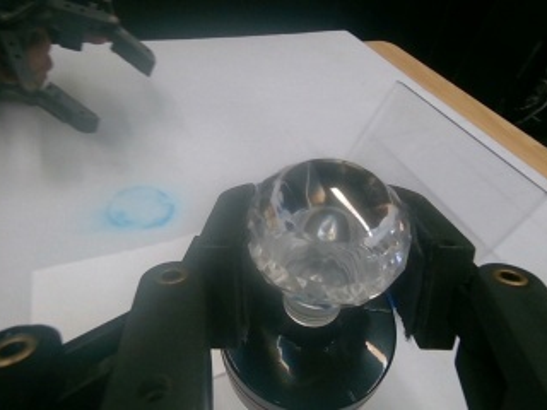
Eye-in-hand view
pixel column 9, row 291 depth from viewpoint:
22.6 centimeters
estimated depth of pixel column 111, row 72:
42.0 centimeters
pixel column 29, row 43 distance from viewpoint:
30.2 centimeters
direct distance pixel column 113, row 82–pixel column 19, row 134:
11.6 centimeters
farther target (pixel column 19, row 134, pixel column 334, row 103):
Pixel column 334, row 103
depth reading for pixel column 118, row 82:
40.7 centimeters
